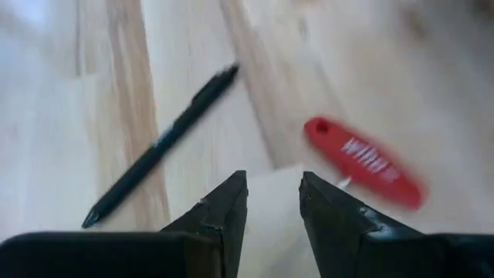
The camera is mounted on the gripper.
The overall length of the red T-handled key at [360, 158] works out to 8.0 cm.
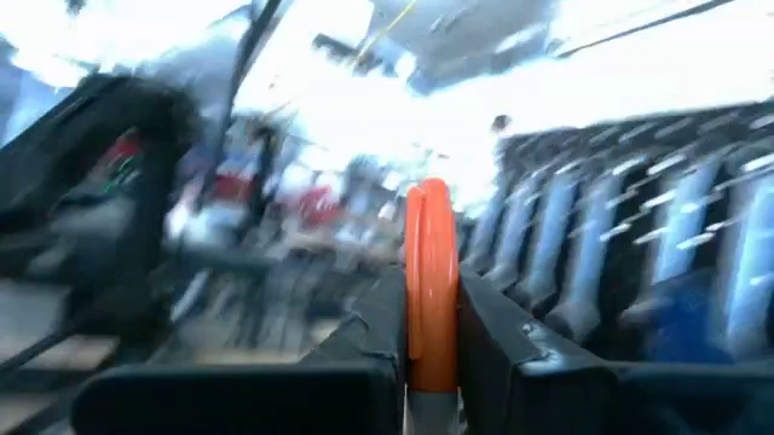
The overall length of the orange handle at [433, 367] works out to 5.0 cm.
